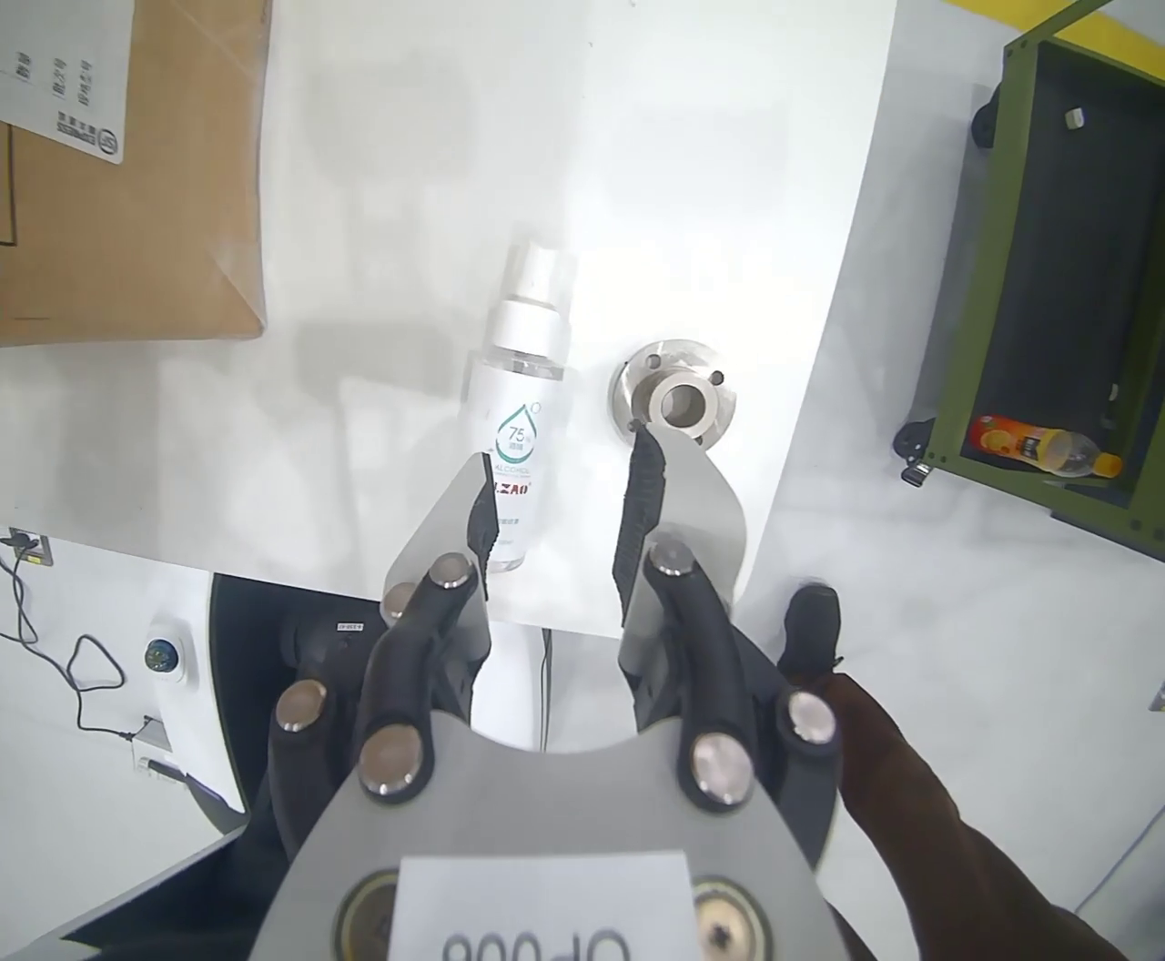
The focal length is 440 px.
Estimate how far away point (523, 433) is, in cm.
19.0
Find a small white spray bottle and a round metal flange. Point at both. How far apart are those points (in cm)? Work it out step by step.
Small white spray bottle: pixel (515, 379), depth ≈ 18.4 cm
Round metal flange: pixel (673, 381), depth ≈ 19.2 cm
Offset in the image plane ≈ 6.8 cm
Depth offset = 19.2 - 18.4 = 0.8 cm
Straight-line distance = √(offset in the image plane² + depth offset²) = √(6.8² + 0.8²) = 6.8 cm
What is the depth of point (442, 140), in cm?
18.9
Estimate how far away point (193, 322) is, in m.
0.163
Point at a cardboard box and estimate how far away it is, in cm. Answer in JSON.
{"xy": [147, 248], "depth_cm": 13.7}
